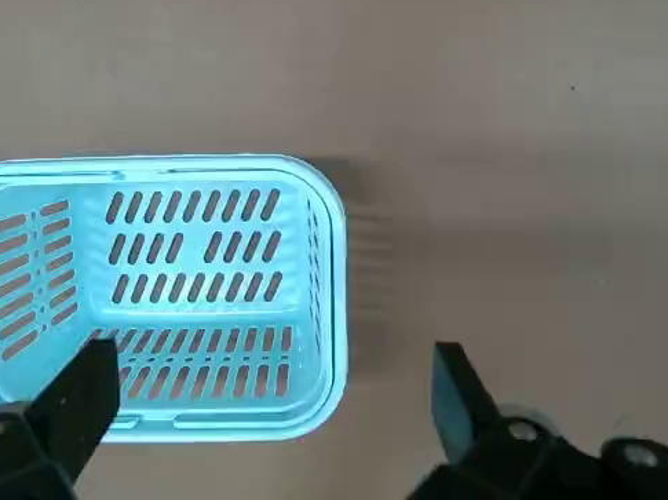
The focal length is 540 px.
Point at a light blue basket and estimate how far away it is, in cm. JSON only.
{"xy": [204, 262], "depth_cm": 60.5}
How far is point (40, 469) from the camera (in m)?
0.08
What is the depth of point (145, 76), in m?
0.58
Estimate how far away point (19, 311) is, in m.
0.49
